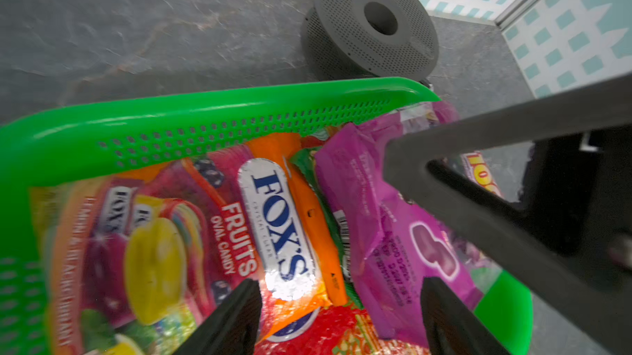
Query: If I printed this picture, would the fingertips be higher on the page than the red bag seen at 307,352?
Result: yes
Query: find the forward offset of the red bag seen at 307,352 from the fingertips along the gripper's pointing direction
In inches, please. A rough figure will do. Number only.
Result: 1
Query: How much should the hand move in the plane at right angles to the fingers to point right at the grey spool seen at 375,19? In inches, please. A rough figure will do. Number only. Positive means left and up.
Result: -2, +4
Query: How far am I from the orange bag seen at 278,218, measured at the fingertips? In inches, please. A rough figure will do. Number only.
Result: 3
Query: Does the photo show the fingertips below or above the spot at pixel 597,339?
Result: above
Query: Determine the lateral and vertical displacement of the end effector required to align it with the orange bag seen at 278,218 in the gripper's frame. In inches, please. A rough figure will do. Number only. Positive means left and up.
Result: +2, -1
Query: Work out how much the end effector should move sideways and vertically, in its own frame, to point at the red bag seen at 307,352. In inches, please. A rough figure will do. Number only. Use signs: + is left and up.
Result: +1, -4
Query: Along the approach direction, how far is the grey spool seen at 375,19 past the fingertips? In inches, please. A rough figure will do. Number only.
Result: 13
